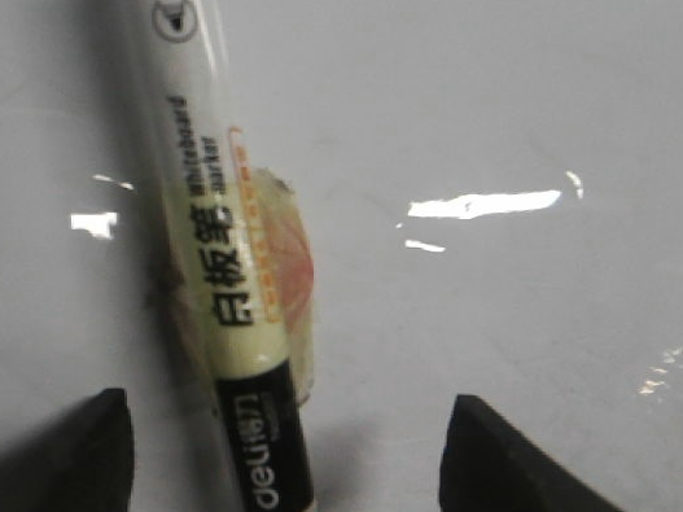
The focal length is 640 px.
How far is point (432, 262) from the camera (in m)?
0.15
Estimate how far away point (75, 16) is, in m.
0.12
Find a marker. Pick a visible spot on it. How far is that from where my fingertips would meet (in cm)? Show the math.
Where the fingertips would meet: pixel (291, 437), depth ≈ 11.6 cm
Marker: pixel (213, 213), depth ≈ 10.3 cm
Forward = object depth − fingertip depth = 10.3 − 11.6 = -1.3 cm
Right of the fingertips ≈ -1.3 cm
Down from the fingertips ≈ -4.0 cm
Distance = √(forward² + right² + down²) = √((-1.3)² + (-1.3)² + (-4.0)²) = 4.4 cm
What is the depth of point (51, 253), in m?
0.12
